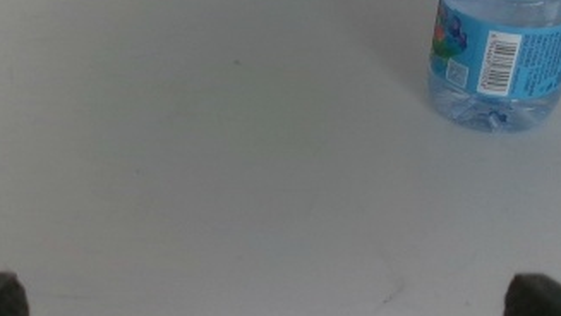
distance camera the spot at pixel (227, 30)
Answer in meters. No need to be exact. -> 0.48
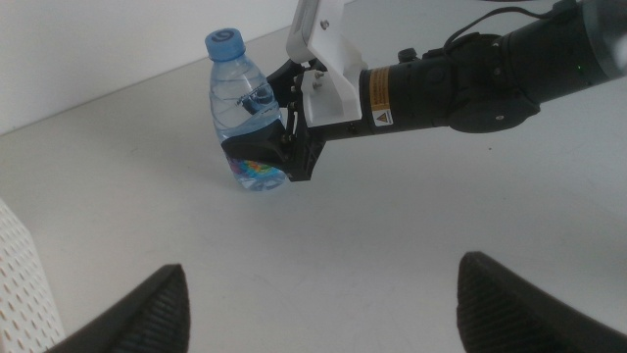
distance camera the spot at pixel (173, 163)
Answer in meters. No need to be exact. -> 0.52
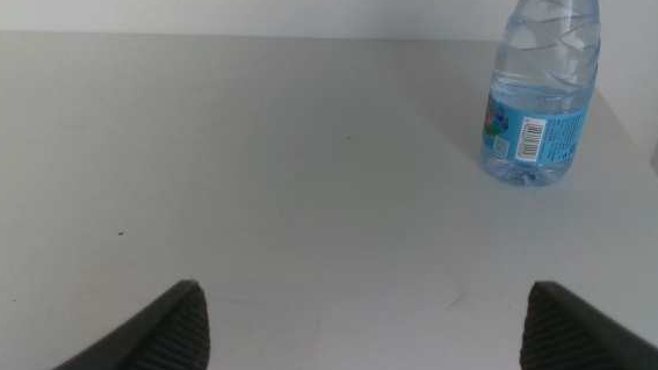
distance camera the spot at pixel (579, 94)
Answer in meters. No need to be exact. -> 0.33
